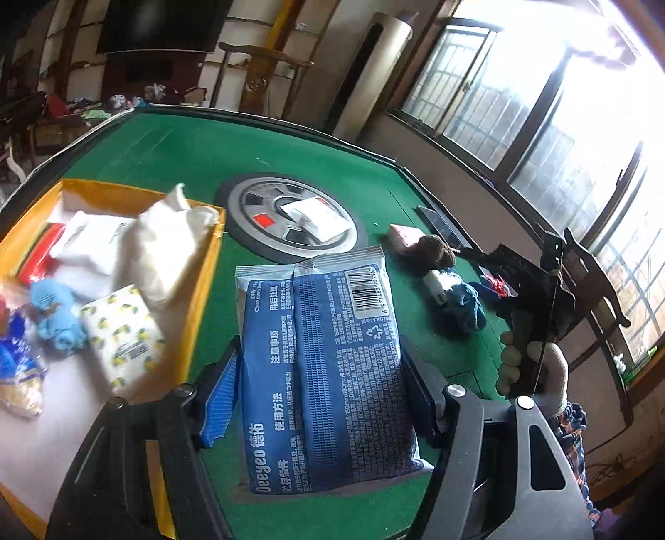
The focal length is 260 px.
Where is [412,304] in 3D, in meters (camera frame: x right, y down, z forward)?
(0.115, 0.038, 0.304)

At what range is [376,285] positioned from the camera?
116mm

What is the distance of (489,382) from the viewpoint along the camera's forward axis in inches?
10.06

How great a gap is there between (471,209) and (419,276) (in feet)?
3.538

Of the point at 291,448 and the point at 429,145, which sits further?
the point at 429,145

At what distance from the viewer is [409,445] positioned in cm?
7.6

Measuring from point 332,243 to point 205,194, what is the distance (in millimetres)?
180

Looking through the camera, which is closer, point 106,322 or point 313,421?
point 313,421

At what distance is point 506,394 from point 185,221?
1.149ft

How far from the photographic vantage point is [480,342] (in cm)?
30.4

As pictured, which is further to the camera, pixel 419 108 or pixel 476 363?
pixel 419 108

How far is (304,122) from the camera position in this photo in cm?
204.3

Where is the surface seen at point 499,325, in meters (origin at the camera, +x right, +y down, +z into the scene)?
(0.310, 0.089, 0.358)

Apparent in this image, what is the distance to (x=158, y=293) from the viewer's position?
159 millimetres

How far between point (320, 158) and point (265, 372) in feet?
1.770

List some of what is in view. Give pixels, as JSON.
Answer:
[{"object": "plaid sleeve", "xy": [575, 432]}]

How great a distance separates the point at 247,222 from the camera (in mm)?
292

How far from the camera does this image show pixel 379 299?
112 millimetres
